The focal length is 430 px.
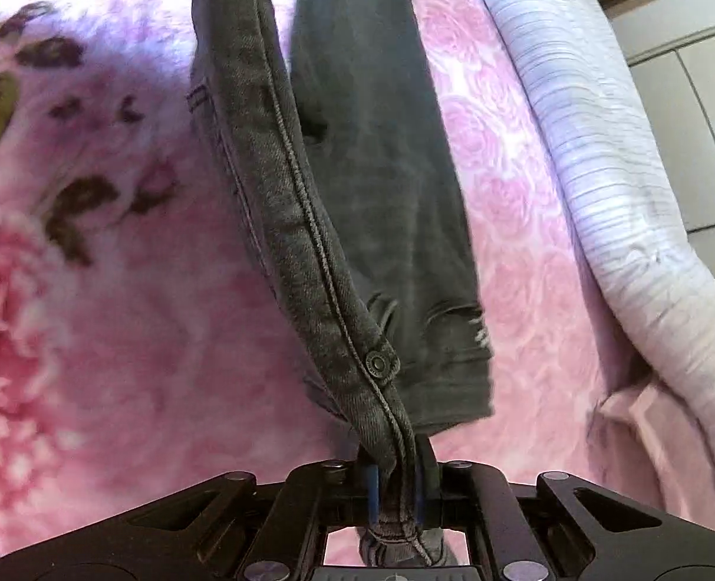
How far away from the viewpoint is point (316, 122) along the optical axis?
39.2 cm

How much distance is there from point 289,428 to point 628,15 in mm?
2616

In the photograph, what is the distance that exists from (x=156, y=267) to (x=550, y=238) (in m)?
0.55

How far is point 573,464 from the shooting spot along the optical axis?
0.54m

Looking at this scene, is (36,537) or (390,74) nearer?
(36,537)

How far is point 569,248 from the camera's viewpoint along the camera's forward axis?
630mm

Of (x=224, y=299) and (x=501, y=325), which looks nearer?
(x=224, y=299)

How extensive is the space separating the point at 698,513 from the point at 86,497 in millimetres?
739

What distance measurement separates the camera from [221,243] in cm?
30.5

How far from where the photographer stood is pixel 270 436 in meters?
0.28

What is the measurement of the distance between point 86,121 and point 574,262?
2.137ft

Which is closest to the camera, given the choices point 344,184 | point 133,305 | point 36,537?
point 36,537

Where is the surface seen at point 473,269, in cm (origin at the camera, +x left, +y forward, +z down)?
(-12.5, 46.9, -2.4)

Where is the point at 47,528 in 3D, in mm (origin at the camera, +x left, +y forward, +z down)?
(184, 179, 127)

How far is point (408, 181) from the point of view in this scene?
440 mm

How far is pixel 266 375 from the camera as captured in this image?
294 millimetres

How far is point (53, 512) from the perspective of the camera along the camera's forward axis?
0.18 metres

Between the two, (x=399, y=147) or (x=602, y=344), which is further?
(x=602, y=344)

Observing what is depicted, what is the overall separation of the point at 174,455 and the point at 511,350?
40.2 centimetres

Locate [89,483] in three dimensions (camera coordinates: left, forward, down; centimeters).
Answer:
(16.1, 20.6, 10.7)

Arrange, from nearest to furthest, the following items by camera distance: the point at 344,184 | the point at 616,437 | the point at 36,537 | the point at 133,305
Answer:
the point at 36,537 < the point at 133,305 < the point at 344,184 < the point at 616,437

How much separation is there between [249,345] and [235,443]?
6.7cm

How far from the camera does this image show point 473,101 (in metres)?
0.59
